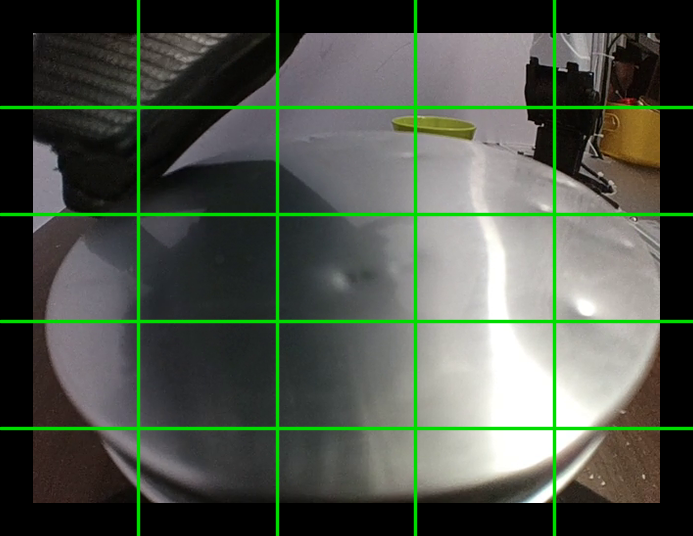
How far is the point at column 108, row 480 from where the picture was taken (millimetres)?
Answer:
92
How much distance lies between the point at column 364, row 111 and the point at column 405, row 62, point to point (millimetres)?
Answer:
111
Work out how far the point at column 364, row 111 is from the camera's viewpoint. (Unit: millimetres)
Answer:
505
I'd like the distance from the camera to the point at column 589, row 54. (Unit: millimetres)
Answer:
234
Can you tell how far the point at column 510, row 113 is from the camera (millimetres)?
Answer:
520
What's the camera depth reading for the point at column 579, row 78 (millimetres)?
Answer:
249
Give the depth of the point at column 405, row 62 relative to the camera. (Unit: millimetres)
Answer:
462
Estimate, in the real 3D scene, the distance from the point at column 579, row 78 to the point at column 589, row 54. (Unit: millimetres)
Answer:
36
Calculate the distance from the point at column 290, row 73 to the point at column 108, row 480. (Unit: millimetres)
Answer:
553
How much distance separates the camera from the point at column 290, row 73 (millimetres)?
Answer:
458
